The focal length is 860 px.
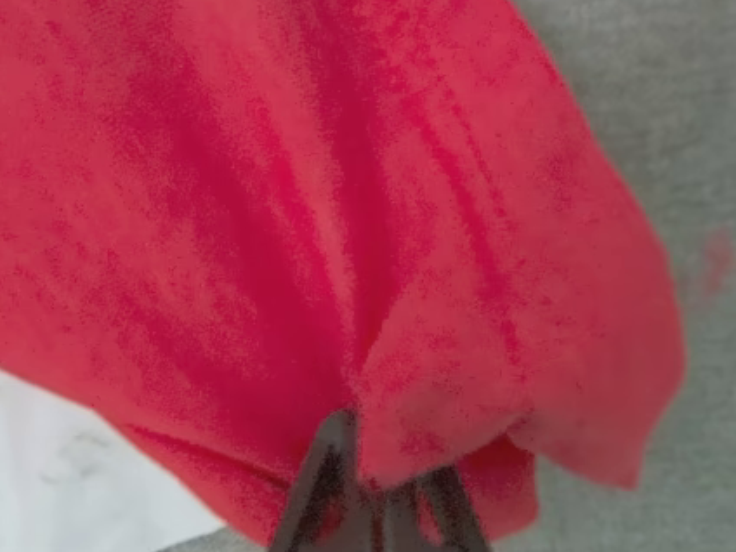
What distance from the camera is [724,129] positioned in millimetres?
117

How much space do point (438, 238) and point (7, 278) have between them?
0.065 meters

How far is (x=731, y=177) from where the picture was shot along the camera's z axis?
11.8cm

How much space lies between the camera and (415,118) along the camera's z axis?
118 mm

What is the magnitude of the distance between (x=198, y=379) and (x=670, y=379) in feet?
0.225

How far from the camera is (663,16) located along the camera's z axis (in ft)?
0.383

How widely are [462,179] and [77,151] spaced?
2.24 inches

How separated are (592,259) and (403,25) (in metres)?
0.040

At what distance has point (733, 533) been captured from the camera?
127 mm

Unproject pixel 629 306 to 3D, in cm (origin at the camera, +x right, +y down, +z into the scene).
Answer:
(3.6, 0.4, 11.7)

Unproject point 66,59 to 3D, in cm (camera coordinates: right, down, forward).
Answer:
(-4.4, -3.1, 12.8)

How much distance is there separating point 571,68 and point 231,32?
0.046 meters

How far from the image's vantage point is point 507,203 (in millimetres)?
115

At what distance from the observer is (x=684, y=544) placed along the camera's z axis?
5.09 inches

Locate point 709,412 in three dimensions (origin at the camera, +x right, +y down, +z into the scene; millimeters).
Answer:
(50, 20, 124)

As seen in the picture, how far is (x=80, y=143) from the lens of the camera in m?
0.128

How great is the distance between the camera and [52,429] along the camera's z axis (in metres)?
0.140
